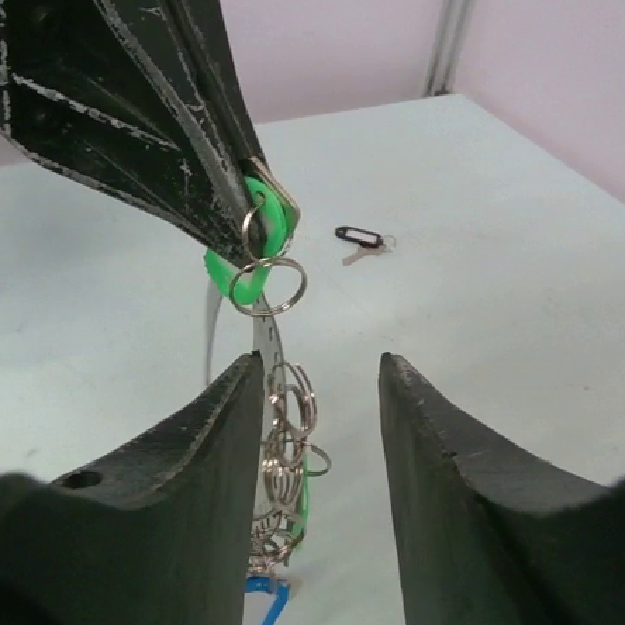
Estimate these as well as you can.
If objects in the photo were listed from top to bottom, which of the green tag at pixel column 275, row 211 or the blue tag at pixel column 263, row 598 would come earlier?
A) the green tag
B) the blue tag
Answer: A
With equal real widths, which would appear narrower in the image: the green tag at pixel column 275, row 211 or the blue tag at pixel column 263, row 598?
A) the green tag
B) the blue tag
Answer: B
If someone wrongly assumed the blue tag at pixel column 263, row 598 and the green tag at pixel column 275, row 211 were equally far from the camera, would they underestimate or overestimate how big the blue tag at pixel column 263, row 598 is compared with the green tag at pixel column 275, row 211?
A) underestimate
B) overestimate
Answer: A
